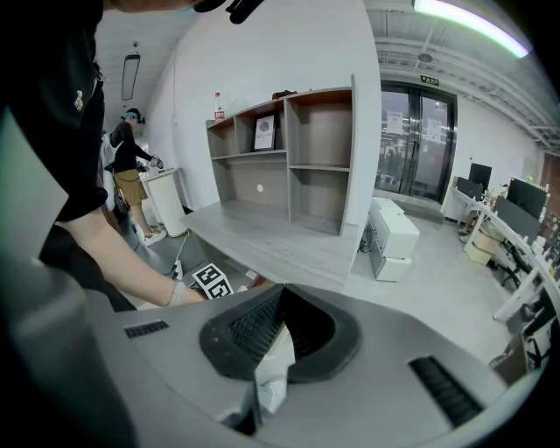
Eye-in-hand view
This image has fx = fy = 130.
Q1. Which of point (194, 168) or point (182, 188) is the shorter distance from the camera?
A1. point (194, 168)

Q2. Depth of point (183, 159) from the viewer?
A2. about 144.7 cm

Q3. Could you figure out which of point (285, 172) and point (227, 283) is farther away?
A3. point (285, 172)

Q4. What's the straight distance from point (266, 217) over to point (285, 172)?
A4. about 27.3 cm

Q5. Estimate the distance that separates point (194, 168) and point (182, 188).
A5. about 80.3 cm

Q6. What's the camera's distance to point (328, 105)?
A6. about 44.7 cm

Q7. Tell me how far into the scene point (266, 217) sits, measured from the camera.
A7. about 74.3 cm

